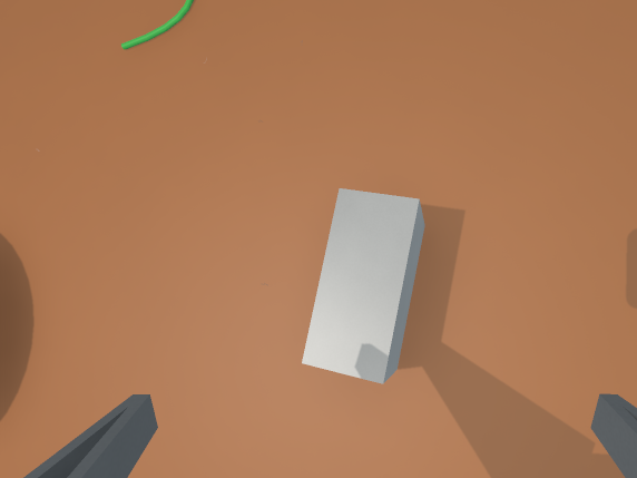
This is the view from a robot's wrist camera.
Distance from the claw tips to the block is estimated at 8.5 centimetres.
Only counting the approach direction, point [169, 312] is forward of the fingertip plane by 14.8 centimetres.
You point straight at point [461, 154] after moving 5.5 centimetres to the right and 4.6 centimetres up.
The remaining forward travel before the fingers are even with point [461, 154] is 15.7 centimetres.
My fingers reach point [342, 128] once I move 1.4 centimetres to the left, 5.9 centimetres up and 18.2 centimetres forward.
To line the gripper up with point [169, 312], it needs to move 12.6 centimetres to the left.
